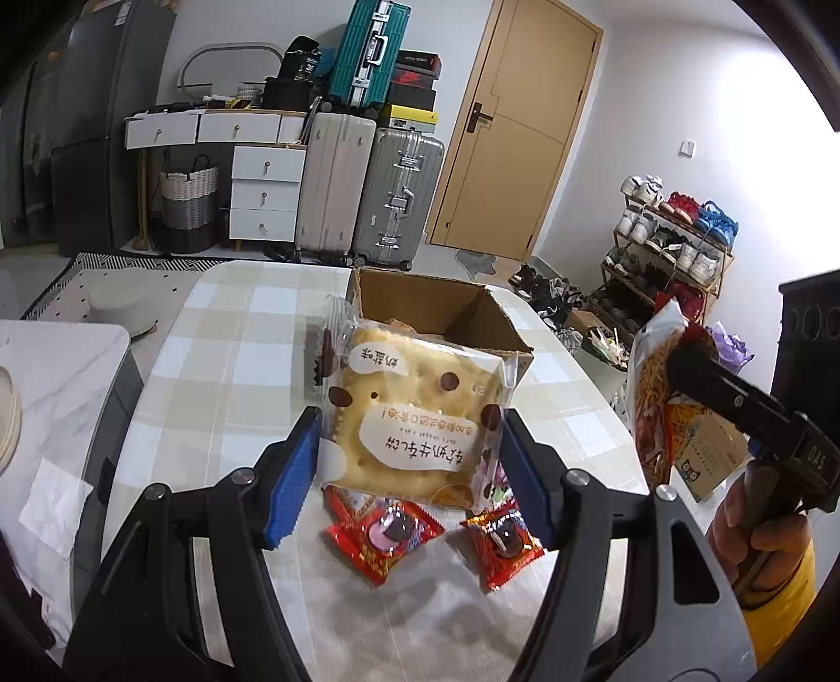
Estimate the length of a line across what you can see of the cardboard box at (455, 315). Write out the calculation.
Physical size ≈ 27.3 cm
Opposite edges: (353, 272), (531, 347)
Size in pixels = √((531 − 353)² + (347 − 272)²) = 193 px
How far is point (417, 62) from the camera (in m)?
1.466
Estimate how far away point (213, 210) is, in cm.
160.8
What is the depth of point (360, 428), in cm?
9.6
